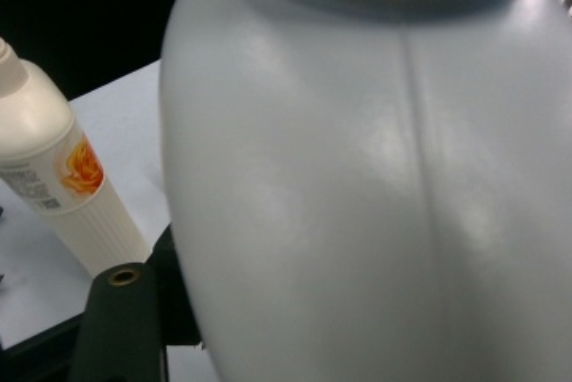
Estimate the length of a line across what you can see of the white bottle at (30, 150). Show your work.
Actual span ≈ 5.3 cm
Edges: (3, 177), (72, 111)
Apparent span = sqrt((72 - 3)^2 + (177 - 111)^2) = 95 px
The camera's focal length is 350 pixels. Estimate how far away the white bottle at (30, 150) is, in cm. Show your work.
Distance = focal length * actual span / apparent span = 350 * 5.3 / 95 = 19.5 cm
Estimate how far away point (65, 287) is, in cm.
31.0
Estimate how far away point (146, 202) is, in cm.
37.1
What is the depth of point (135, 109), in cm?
47.0
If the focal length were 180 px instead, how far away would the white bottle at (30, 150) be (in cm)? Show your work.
Distance = focal length * actual span / apparent span = 180 * 5.3 / 95 = 10.0 cm
